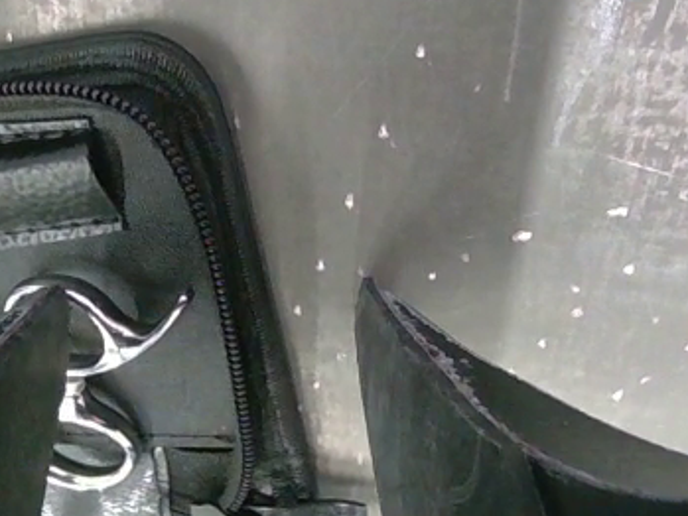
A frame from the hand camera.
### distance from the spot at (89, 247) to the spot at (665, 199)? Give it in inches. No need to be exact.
approx. 4 in

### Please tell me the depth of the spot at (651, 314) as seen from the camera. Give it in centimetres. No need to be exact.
approx. 15 cm

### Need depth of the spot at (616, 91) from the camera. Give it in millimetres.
approx. 127 mm

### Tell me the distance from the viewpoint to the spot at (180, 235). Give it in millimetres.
approx. 140 mm

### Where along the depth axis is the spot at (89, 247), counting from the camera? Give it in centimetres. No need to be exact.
approx. 15 cm

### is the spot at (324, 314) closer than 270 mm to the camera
yes

